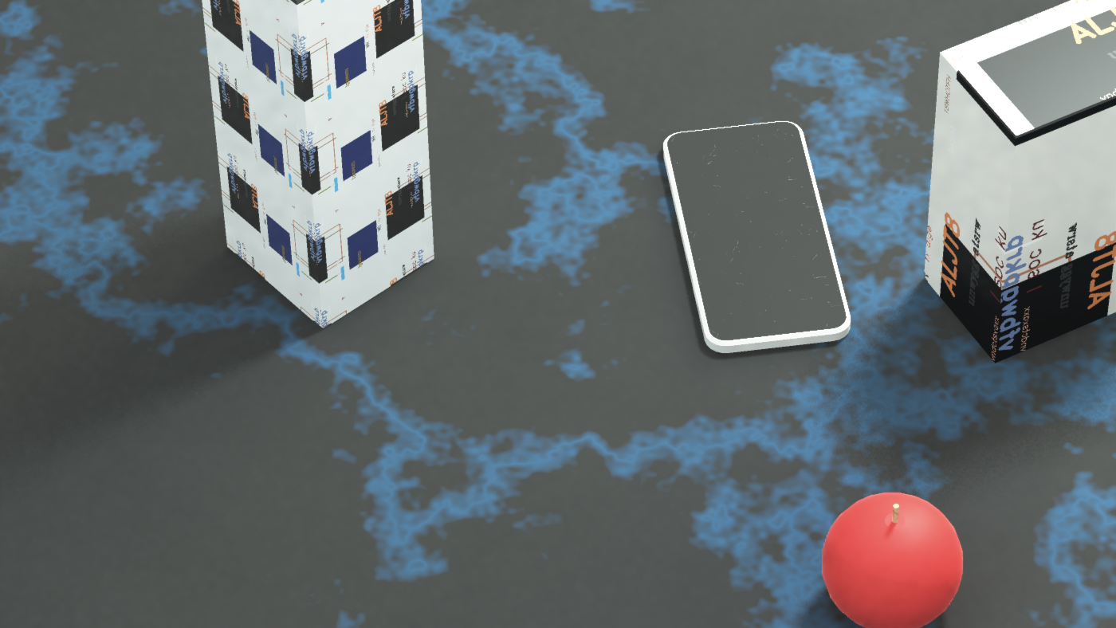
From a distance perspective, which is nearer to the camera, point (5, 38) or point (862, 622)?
point (862, 622)

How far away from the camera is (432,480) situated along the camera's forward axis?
1.971m

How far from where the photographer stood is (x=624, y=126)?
2128 mm

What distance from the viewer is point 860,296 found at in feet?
6.715

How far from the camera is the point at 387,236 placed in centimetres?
202.9

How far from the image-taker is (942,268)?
2030 millimetres

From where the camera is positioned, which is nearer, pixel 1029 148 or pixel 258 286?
pixel 1029 148

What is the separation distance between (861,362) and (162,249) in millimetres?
346

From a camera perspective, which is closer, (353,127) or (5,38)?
(353,127)

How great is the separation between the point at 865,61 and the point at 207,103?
0.333 meters

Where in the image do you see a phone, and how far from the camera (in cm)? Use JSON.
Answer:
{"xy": [755, 237], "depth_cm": 206.3}

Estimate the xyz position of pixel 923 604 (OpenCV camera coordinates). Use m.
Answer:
(0.161, 0.128, 1.873)

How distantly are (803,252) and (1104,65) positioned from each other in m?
0.196

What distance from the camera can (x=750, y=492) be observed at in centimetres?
196.3

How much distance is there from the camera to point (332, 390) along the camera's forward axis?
2010 millimetres

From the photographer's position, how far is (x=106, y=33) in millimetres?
2179

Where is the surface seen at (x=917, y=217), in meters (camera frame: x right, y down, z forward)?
(0.176, -0.047, 2.082)

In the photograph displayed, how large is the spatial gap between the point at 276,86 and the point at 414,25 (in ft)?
0.229
